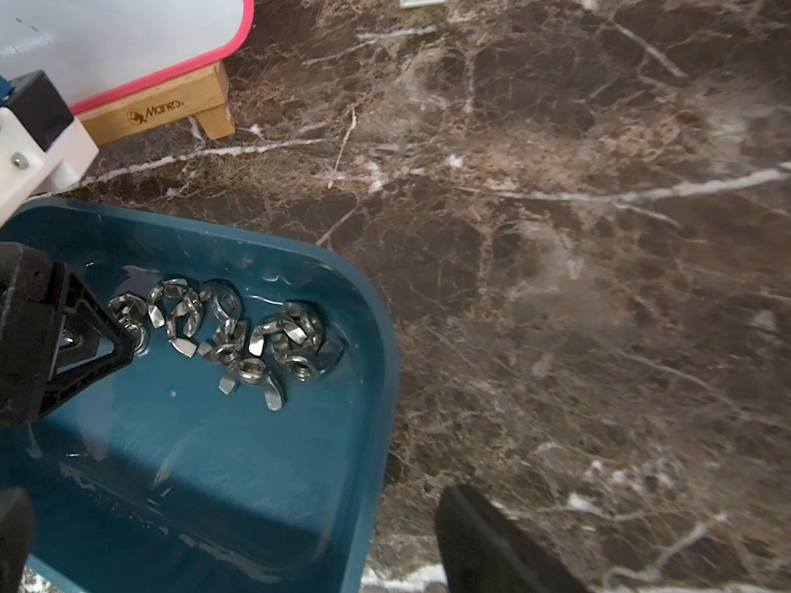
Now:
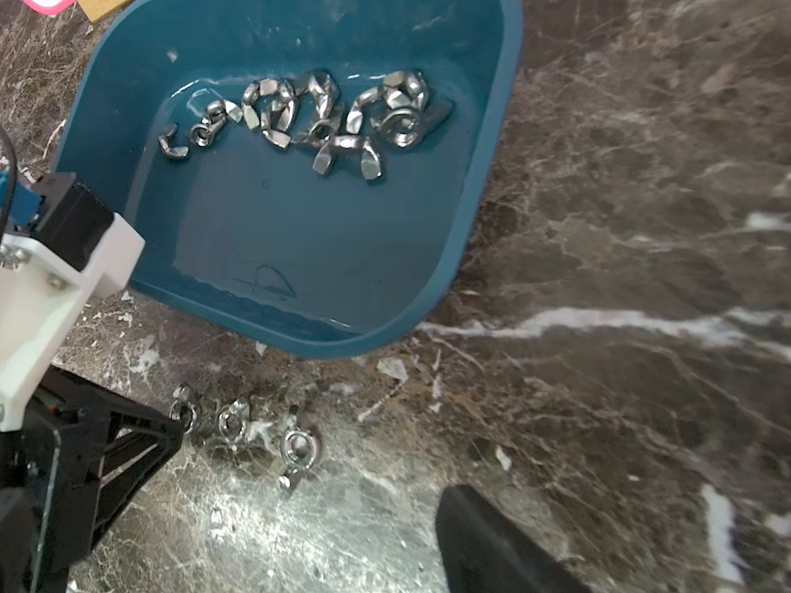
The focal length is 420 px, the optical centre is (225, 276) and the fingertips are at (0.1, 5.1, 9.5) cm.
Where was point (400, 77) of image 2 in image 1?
[297, 310]
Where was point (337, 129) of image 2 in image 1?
[240, 349]
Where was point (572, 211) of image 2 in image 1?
[443, 469]
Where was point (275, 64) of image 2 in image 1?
[180, 267]
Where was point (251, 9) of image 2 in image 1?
[156, 236]
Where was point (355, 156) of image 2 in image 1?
[258, 386]
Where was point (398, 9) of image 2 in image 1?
[293, 273]
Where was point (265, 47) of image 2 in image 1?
[169, 256]
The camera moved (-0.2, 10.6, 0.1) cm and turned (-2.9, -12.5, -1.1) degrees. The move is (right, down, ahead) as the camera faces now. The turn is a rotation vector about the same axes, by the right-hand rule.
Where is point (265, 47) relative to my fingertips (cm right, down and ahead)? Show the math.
In image 1: (169, 256)
Lens distortion: small, but non-square pixels can throw off triangulation
Depth by eye ≈ 25.7 cm
Right of the camera ≈ 2.4 cm
Down from the camera ≈ -13.1 cm
From the fingertips = (right, down, depth) - fingertips = (2.4, -13.1, 25.7) - (0.1, 5.1, 9.5) = (2.3, -18.2, 16.2) cm
Would closing now pinch that exact spot? no
